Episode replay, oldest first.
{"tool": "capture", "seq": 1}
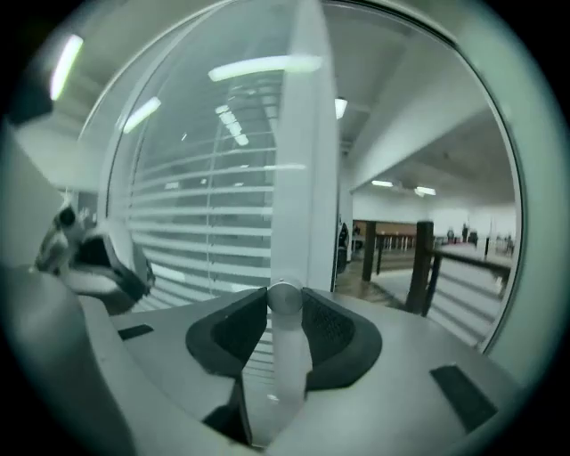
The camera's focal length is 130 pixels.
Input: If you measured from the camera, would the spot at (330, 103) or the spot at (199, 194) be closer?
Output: The spot at (330, 103)
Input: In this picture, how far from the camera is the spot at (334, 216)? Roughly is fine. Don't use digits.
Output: Twelve centimetres
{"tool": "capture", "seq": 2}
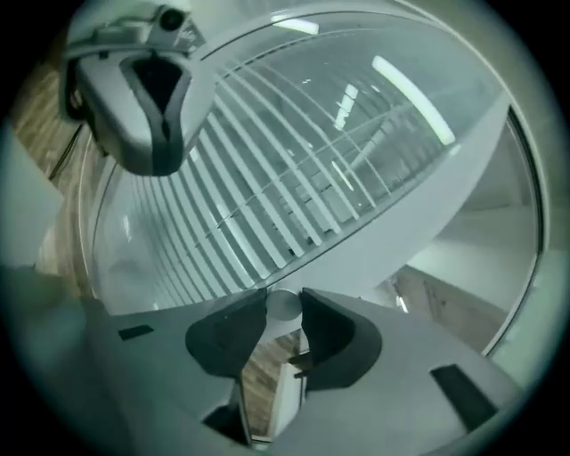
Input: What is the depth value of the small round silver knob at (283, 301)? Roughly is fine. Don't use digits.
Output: Nine centimetres
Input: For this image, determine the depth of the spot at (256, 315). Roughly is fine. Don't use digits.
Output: Nine centimetres
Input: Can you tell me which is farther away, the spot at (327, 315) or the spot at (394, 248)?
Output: The spot at (394, 248)
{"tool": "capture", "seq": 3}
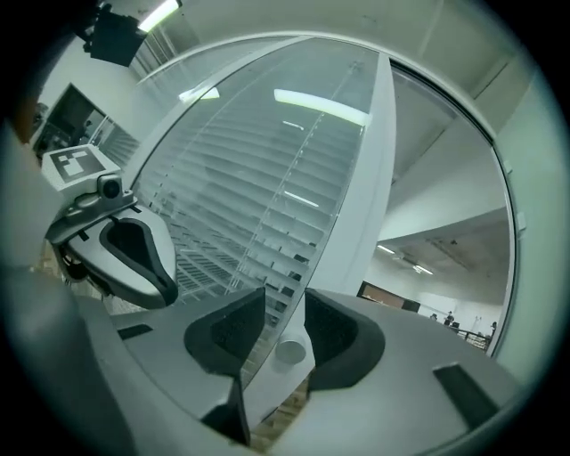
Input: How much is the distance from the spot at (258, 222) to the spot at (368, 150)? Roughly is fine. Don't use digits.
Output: Eighteen centimetres
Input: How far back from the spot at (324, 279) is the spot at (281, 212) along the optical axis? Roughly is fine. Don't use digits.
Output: Four centimetres
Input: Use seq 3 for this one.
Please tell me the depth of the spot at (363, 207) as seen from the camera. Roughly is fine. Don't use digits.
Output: Fourteen centimetres
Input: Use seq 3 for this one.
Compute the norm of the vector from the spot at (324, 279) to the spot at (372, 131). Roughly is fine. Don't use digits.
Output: Twenty-three centimetres
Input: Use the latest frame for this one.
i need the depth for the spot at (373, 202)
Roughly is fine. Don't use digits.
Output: Fourteen centimetres
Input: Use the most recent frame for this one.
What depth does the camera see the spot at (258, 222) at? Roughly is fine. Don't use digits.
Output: Seventeen centimetres
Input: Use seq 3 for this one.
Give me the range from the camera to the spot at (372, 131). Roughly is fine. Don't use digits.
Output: Sixteen centimetres
